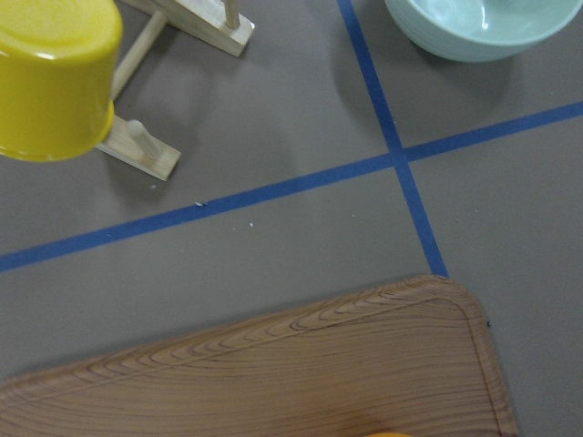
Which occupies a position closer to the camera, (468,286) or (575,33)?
(468,286)

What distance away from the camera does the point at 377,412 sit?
0.236 m

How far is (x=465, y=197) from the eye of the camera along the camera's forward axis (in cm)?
25.2

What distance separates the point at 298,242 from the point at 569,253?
0.163 meters

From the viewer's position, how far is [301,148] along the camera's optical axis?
0.250 m

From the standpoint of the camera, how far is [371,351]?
23.8 cm

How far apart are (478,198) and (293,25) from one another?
15.4 centimetres

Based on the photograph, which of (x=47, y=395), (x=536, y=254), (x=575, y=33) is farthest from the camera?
(x=575, y=33)

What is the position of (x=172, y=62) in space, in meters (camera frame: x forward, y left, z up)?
(0.255, 0.072, 0.095)

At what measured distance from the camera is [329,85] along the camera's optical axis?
258mm

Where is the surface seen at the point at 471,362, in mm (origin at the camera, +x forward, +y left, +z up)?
(243, -103, -82)

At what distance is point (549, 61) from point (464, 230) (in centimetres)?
12.5

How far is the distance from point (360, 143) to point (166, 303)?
0.146 m

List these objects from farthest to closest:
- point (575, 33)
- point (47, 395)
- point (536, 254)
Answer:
1. point (575, 33)
2. point (536, 254)
3. point (47, 395)

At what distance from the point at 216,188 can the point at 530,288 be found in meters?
0.194

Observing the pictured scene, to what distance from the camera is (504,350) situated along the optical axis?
24.6 cm

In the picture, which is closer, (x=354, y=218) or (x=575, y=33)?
(x=354, y=218)

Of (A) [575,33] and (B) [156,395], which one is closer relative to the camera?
(B) [156,395]

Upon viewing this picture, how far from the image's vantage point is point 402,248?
0.808 ft

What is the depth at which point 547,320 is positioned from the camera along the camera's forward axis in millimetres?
248

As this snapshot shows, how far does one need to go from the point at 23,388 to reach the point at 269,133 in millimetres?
193

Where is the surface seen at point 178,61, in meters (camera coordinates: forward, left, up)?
(0.255, 0.068, 0.096)

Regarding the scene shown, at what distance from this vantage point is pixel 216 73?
0.255m
